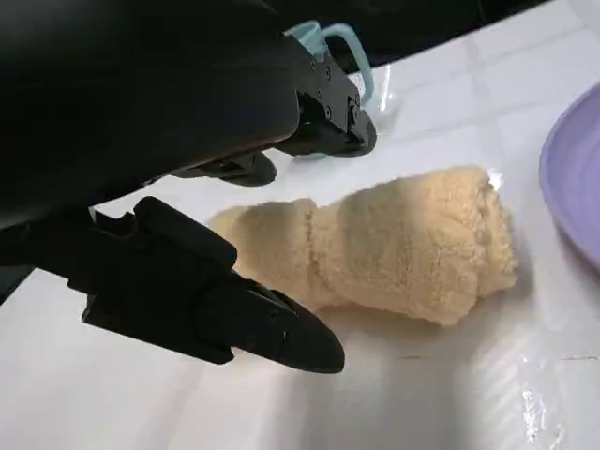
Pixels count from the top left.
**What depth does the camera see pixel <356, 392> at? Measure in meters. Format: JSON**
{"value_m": 0.168}

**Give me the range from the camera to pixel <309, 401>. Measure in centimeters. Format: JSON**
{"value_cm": 17.6}

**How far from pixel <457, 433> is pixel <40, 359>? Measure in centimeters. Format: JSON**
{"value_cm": 38.2}

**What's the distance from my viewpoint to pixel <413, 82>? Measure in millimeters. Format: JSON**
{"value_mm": 384}

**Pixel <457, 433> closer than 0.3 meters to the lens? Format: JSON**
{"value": true}

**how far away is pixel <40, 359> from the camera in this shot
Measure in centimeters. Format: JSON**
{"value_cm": 35.1}

